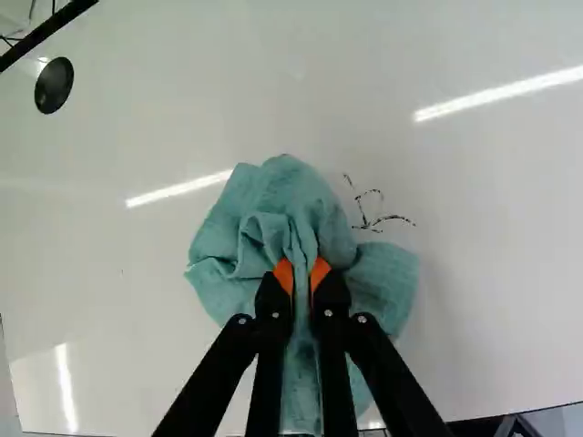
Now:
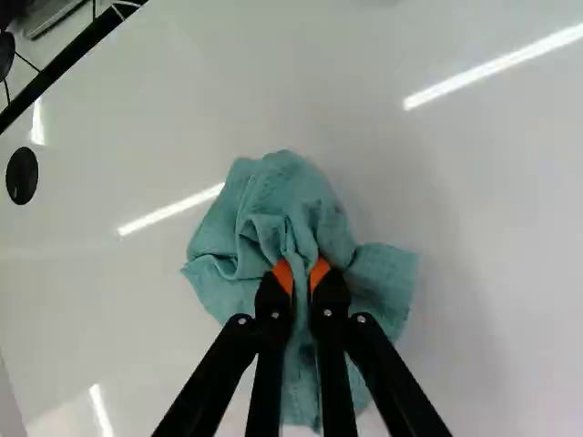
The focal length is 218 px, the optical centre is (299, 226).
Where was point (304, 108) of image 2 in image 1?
[369, 29]
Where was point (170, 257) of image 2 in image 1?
[207, 169]
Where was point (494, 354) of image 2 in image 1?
[537, 278]
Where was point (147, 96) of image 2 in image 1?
[205, 11]
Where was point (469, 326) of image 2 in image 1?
[515, 248]
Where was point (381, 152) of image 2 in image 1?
[443, 75]
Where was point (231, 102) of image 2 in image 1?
[294, 20]
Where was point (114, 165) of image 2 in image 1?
[158, 75]
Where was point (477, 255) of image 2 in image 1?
[529, 178]
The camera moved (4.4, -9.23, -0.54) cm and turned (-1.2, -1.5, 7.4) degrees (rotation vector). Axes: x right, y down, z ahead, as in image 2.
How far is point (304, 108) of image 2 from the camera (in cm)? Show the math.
Same point in image 1: (369, 29)
Lens distortion: small
Corrected for the turn = (369, 29) rotated by (1.2, 1.5, -7.4) degrees = (350, 11)
Shift in y = 11 − 108 = -97 px
Pixels from centre = 11 − 226 = -215 px
Depth = (focal length × move down − pixels from centre × move ahead) ÷ shift = (218 × (-9.23) − (-215) × (-0.54)) ÷ (-97) = (-2012.14 − 116.1) ÷ (-97) = -2128.24 ÷ (-97) = 21.9 cm
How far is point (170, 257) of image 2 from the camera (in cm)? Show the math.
Same point in image 1: (207, 169)
Lens distortion: small
Corrected for the turn = (207, 169) rotated by (1.2, 1.5, -7.4) degrees = (206, 177)
Shift in y = 177 − 257 = -80 px
Pixels from centre = 177 − 226 = -49 px
Depth = (focal length × move down − pixels from centre × move ahead) ÷ shift = (218 × (-9.23) − (-49) × (-0.54)) ÷ (-80) = (-2012.14 − 26.46) ÷ (-80) = -2038.6 ÷ (-80) = 25.5 cm
